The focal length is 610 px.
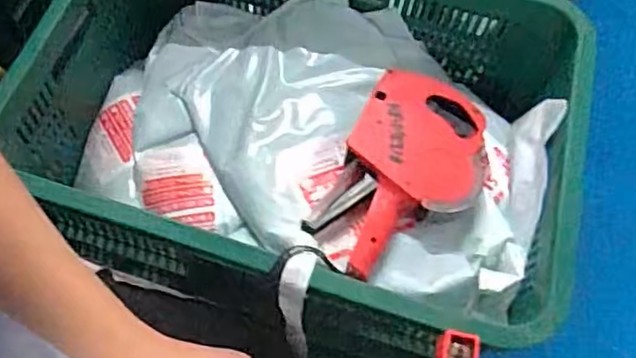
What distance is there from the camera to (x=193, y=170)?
663 mm

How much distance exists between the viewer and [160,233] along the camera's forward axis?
0.49 m

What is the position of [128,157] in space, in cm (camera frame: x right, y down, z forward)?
(-21.6, -2.4, 68.6)

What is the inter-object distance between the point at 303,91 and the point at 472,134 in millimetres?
191

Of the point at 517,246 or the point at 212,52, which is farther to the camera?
the point at 212,52

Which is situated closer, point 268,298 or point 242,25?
point 268,298

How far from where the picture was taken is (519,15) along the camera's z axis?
0.67m

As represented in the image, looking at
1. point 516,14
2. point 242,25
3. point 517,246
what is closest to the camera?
point 517,246

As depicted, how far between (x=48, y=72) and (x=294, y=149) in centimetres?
26.2

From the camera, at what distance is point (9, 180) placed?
343mm

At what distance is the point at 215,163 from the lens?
66.4cm

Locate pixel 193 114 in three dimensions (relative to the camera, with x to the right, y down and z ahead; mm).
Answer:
(-143, -74, 694)

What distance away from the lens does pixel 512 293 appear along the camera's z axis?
56.5cm

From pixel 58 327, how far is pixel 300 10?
501 mm

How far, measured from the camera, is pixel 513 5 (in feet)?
2.17

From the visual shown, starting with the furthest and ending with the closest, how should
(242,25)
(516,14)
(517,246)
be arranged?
1. (242,25)
2. (516,14)
3. (517,246)

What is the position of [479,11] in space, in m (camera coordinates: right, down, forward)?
(0.175, -0.182, 0.678)

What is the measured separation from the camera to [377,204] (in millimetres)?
606

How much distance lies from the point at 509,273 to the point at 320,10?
35.7 cm

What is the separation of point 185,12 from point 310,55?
0.572 feet

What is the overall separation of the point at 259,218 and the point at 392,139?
6.08 inches

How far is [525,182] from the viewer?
0.62 meters

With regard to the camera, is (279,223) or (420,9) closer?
(279,223)
